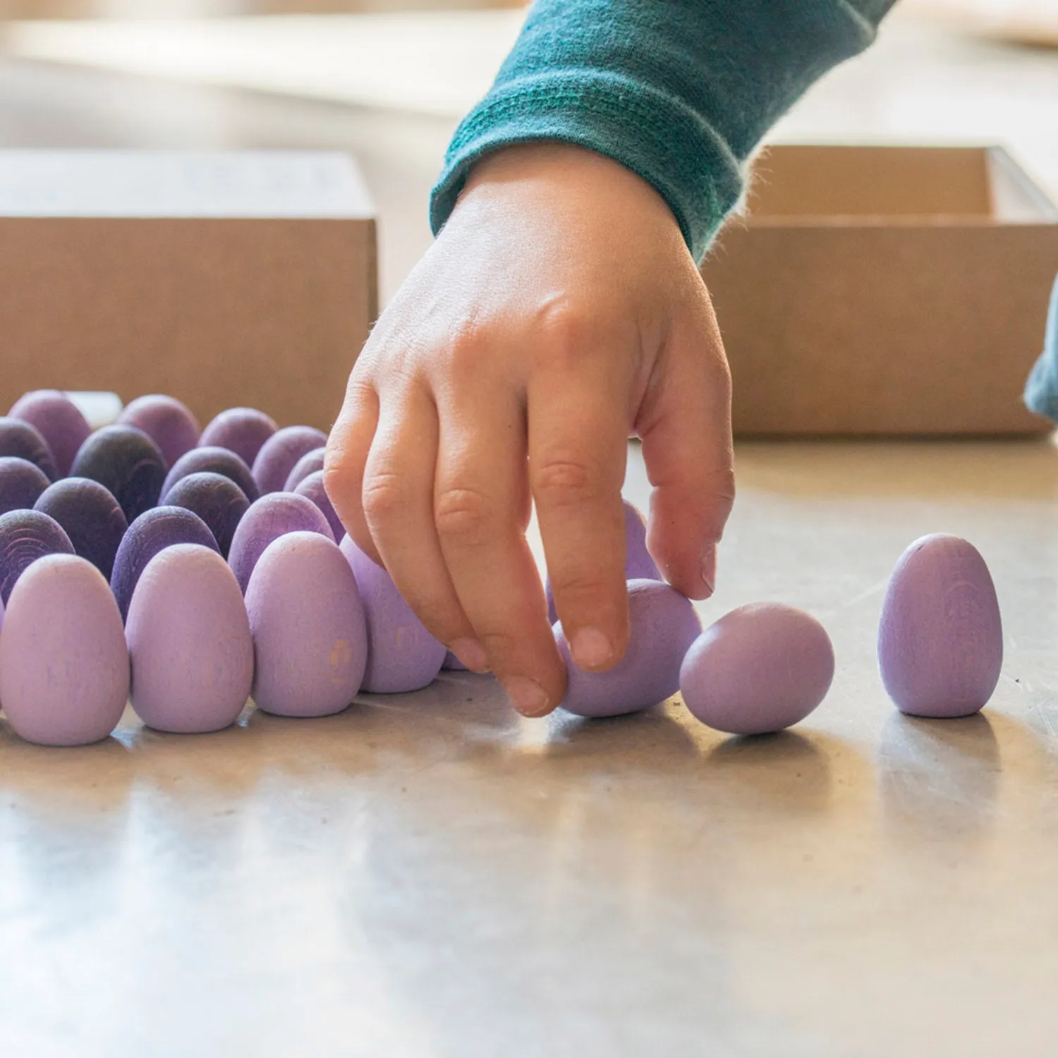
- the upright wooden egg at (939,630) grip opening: 2.0 cm.
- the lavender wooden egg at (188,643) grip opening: 2.0 cm.
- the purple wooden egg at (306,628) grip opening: 1.9 cm.
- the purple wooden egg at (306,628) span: 3.0 cm.
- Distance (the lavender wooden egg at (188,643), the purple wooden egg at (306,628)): 2.0 cm.
